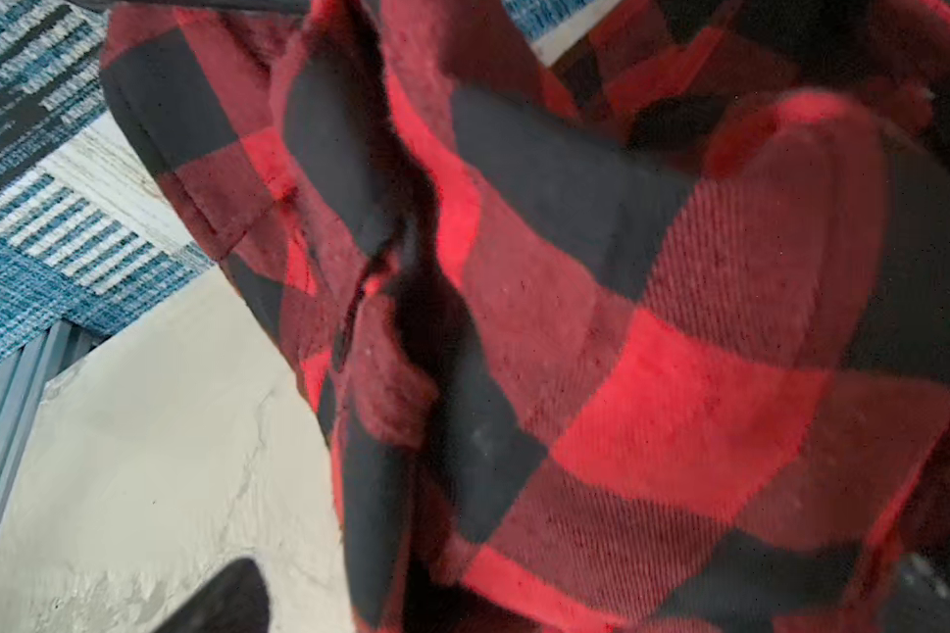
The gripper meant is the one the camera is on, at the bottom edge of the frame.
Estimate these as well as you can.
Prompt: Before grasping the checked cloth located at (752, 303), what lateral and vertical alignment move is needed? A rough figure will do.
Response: 27 millimeters to the right and 34 millimeters up

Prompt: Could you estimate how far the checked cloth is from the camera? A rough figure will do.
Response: about 101 millimeters

